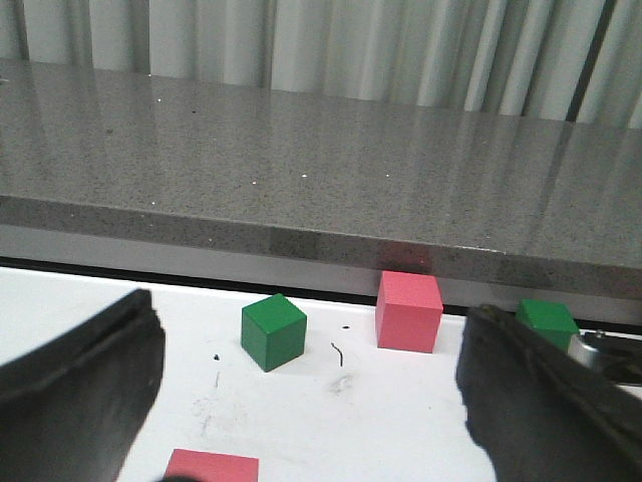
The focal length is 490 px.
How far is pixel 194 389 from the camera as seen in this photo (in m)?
0.460

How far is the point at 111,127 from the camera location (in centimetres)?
78.9

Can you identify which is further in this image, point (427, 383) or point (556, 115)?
point (556, 115)

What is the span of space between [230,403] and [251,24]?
875 mm

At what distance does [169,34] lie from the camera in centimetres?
108.7

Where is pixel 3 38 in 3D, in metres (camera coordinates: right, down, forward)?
(-0.723, -0.409, 1.124)

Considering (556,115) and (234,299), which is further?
(556,115)

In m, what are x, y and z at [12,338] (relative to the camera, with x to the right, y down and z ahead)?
(-0.309, 0.120, 0.496)

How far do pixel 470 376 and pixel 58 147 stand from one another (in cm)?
72.8

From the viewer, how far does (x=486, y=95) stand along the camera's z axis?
3.761 ft

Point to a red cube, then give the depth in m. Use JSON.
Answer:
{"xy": [409, 309], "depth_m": 0.504}

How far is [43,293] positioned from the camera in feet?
1.837

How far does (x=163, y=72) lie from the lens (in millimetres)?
1129

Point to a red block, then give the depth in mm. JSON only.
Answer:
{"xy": [212, 466], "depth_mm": 326}

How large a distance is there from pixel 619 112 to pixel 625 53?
0.131 metres

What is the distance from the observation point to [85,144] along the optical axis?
28.26 inches

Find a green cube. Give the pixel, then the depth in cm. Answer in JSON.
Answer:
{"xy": [273, 330], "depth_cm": 46.7}

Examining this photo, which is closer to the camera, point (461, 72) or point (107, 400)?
point (107, 400)

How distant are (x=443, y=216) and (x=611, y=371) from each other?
1.047 ft

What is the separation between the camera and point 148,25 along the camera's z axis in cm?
111.0
